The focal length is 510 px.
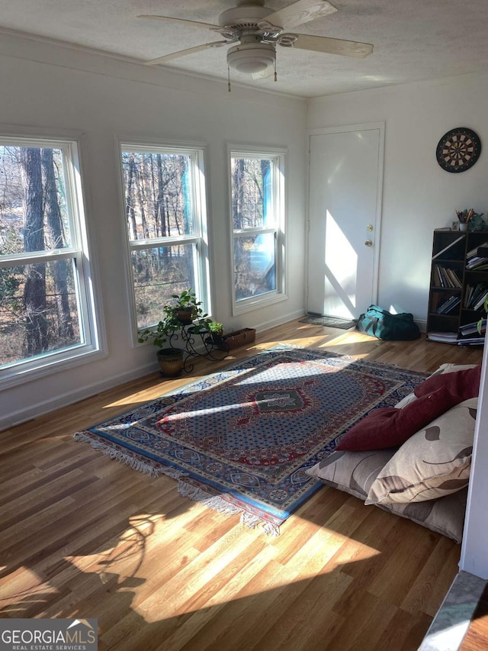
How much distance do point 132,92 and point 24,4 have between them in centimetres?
133

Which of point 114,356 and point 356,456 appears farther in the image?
point 114,356

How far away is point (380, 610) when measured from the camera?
193 centimetres

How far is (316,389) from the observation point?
3.96 meters

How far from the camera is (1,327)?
138 inches

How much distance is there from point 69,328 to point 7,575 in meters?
2.08

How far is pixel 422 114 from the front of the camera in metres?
5.04

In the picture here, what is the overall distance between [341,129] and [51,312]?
12.2 ft

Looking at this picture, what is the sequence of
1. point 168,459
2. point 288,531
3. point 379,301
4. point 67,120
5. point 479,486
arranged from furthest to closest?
1. point 379,301
2. point 67,120
3. point 168,459
4. point 288,531
5. point 479,486

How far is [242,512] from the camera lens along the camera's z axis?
253 cm

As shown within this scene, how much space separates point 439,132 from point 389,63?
45.0 inches

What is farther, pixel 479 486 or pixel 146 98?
pixel 146 98

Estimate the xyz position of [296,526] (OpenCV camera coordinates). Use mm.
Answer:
(252, 952, 2412)

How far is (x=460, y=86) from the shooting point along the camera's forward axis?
15.6 feet

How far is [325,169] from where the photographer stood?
19.2ft

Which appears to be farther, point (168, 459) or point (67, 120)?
point (67, 120)

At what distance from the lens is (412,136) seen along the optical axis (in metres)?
5.16

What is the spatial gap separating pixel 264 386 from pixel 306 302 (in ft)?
8.40

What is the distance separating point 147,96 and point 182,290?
5.50ft

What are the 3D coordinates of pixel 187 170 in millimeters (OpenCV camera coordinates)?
(-515, -1422, 4668)

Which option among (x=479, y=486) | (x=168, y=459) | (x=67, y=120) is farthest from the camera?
(x=67, y=120)

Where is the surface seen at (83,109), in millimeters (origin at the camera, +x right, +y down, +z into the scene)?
(-1157, -1555, 3662)

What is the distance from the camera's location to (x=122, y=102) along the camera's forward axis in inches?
154
